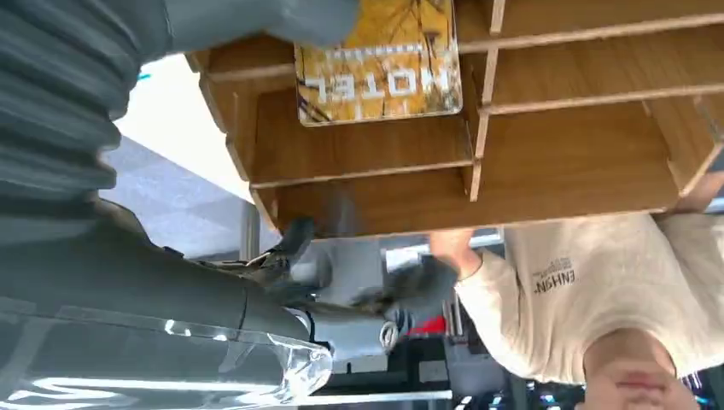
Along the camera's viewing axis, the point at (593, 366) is 631 mm out.
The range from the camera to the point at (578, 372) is 682 mm.
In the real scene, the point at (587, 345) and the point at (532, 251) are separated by 202 mm, point to point.
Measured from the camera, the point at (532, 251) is 784 mm away.
